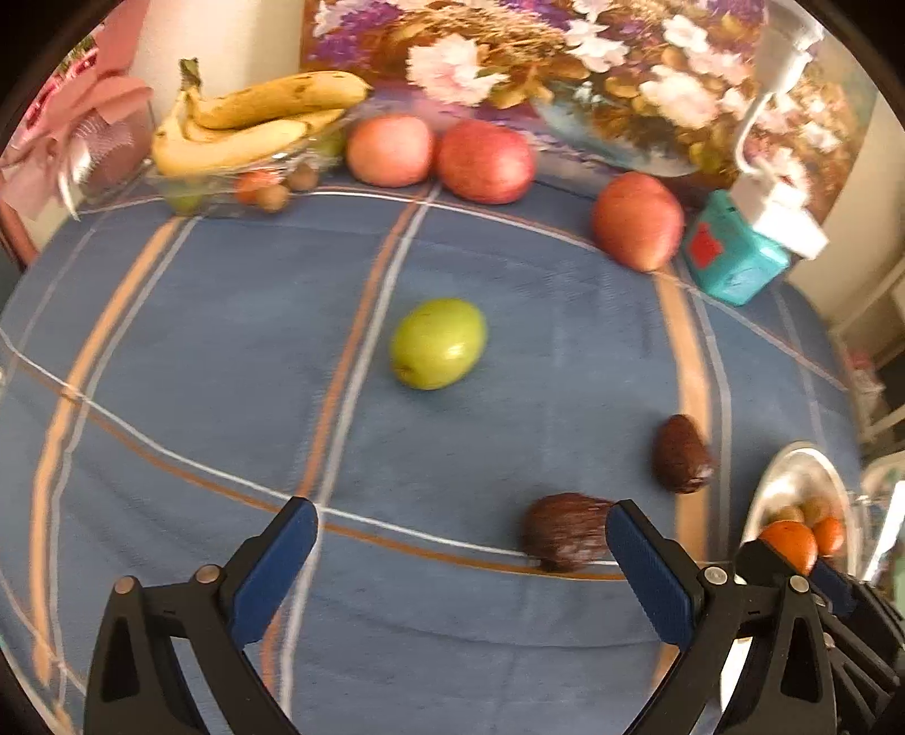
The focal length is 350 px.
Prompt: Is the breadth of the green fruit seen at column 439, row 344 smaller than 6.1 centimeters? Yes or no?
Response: Yes

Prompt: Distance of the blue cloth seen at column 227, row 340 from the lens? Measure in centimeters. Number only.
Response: 17.0

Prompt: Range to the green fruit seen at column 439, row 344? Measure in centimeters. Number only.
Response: 15.2

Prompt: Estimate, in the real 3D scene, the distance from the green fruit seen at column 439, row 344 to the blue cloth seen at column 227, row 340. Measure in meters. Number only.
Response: 0.129

